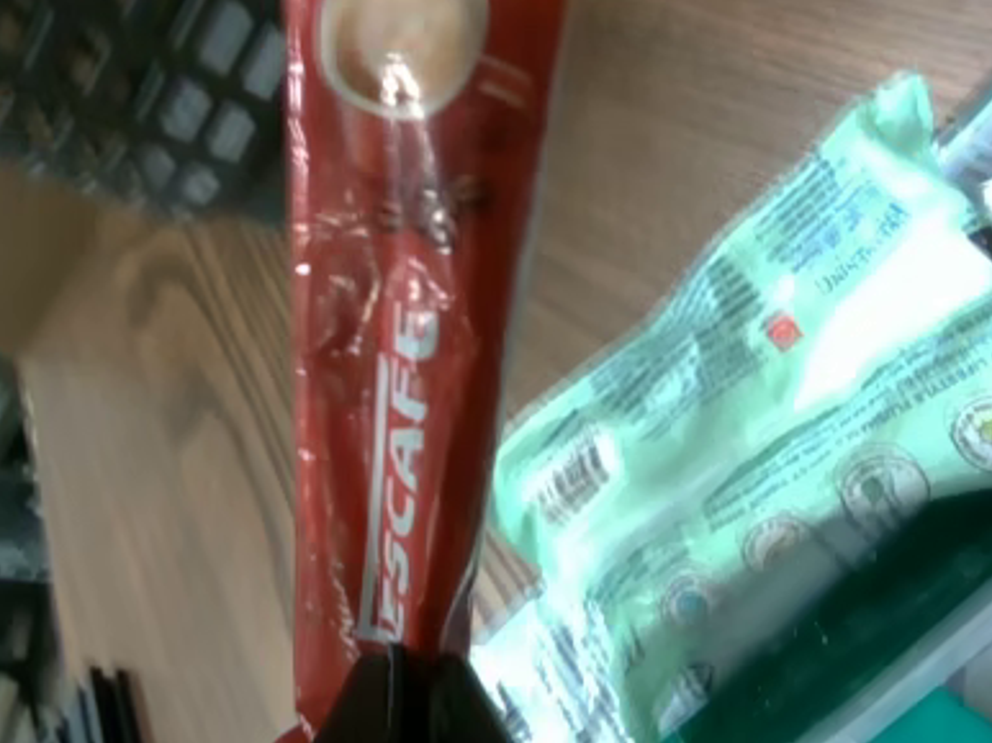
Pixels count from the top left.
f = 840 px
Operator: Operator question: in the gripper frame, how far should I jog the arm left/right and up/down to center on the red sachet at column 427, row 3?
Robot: 0.001 metres to the right; 0.071 metres up
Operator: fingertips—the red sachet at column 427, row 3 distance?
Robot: 0.074 metres
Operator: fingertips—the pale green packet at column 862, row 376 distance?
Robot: 0.098 metres
